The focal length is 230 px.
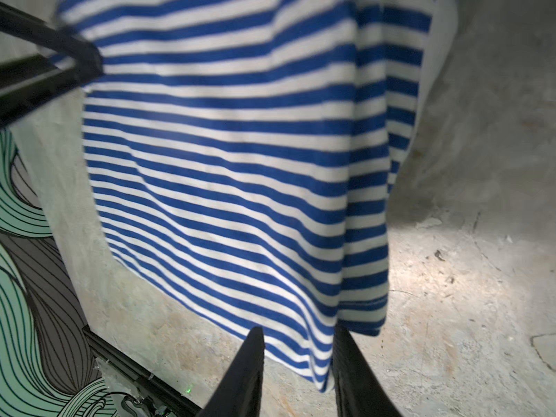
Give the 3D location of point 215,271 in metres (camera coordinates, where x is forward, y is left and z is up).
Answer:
(0.139, 0.035, -0.034)

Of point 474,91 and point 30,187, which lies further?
point 30,187

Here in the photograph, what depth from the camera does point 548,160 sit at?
3.17 inches

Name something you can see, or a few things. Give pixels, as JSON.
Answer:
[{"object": "navy hem", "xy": [361, 326]}]

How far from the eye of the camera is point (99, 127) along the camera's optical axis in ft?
0.554

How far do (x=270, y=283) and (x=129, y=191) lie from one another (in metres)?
0.121

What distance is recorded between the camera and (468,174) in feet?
0.314

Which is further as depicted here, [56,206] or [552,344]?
[56,206]

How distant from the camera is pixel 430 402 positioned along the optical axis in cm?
14.0

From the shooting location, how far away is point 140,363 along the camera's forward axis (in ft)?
1.365

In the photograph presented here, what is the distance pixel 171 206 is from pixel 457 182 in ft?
0.503

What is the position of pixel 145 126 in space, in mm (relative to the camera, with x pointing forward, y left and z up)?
(143, 77, 45)

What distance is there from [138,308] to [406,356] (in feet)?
1.134

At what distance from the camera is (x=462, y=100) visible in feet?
0.294

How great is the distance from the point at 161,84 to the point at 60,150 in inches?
11.60

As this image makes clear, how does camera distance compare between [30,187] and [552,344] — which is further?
[30,187]

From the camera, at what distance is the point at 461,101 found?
9.0cm

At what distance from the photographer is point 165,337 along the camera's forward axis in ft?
1.079
